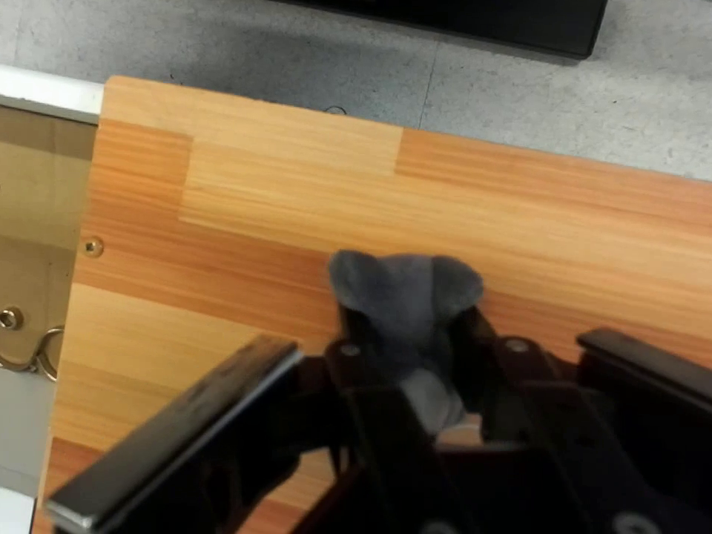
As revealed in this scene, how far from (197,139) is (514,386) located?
0.14m

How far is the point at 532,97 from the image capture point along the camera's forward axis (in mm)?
731

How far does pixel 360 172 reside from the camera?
19.1 centimetres

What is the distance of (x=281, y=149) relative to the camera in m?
0.19

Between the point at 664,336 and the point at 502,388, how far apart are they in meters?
0.10

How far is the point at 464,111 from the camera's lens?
742mm

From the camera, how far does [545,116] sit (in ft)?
2.40

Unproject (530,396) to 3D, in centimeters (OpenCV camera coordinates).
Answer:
(3.2, 2.4, 10.1)

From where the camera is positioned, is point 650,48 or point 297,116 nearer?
point 297,116

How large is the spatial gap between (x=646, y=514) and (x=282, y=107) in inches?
6.33

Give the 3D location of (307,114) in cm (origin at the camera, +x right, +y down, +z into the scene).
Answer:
(-1.7, -5.4, 19.0)

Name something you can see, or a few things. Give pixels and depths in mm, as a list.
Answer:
- toy (406,301): 159 mm

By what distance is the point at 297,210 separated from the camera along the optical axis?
0.635 ft

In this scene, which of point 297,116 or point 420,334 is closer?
point 420,334

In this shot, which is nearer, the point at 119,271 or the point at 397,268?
the point at 397,268

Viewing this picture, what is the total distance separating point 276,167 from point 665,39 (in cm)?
70.5

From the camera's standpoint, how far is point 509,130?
739 millimetres

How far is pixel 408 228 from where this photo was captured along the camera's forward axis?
0.19 meters
